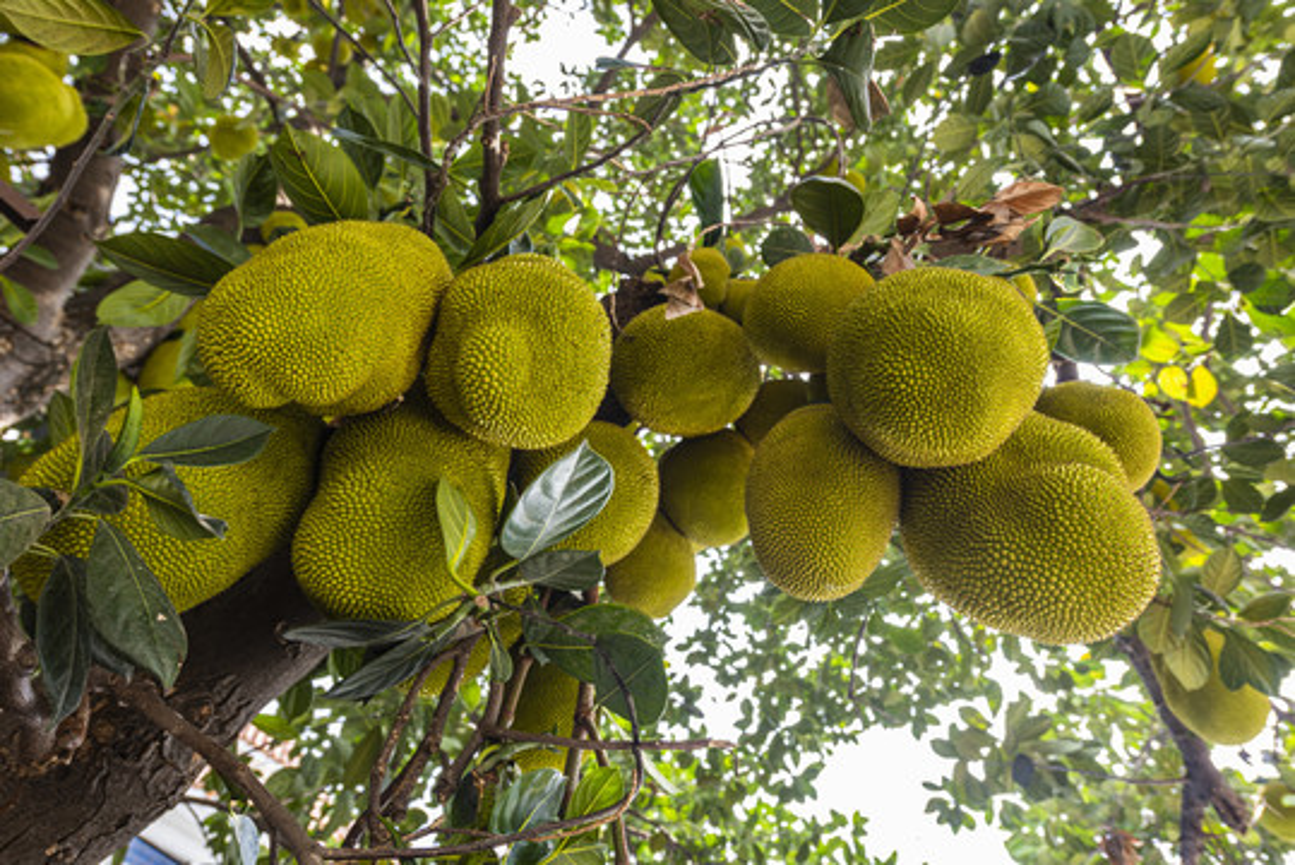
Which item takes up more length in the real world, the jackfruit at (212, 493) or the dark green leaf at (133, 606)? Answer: Of the jackfruit at (212, 493) and the dark green leaf at (133, 606), the bigger one in real life is the jackfruit.
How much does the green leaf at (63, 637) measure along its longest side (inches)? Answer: The longest measurement of the green leaf at (63, 637) is around 5.5 inches.
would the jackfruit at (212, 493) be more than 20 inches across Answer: no
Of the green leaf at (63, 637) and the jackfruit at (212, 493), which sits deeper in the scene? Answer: Of the pair the green leaf at (63, 637) and the jackfruit at (212, 493), the one farther out is the jackfruit.
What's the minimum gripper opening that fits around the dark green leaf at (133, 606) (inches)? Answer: The breadth of the dark green leaf at (133, 606) is about 2.5 inches.
